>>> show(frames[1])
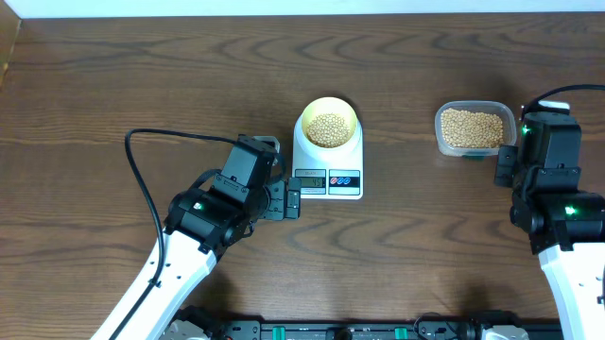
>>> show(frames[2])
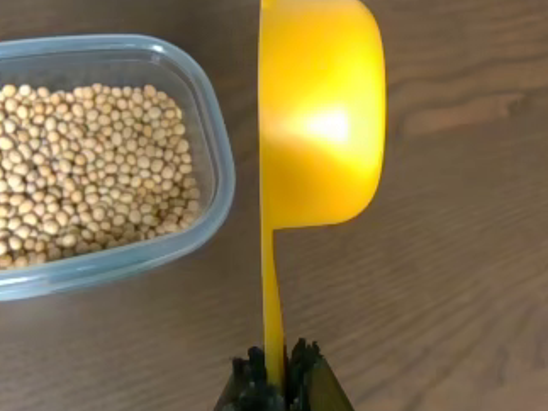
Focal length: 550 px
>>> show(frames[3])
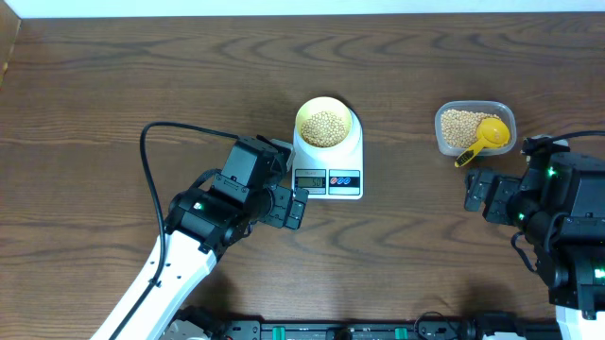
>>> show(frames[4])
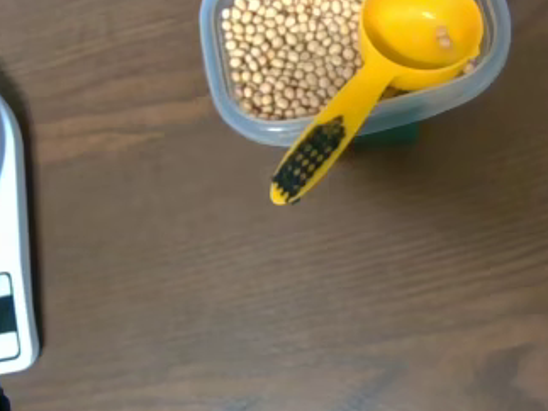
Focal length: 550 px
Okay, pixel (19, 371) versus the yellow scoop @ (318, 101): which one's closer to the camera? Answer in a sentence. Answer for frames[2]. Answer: Of the two, pixel (19, 371) and the yellow scoop @ (318, 101), the one nearest the camera is the yellow scoop @ (318, 101).
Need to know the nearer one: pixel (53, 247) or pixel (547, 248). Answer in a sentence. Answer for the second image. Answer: Between pixel (53, 247) and pixel (547, 248), the one closer to the camera is pixel (53, 247).
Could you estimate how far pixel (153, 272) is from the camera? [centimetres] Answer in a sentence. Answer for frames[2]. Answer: From where the picture was taken, pixel (153, 272) is about 32.1 cm away.
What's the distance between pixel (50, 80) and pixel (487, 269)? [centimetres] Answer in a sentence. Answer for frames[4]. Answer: The vector from pixel (50, 80) to pixel (487, 269) has a length of 32.8 cm.
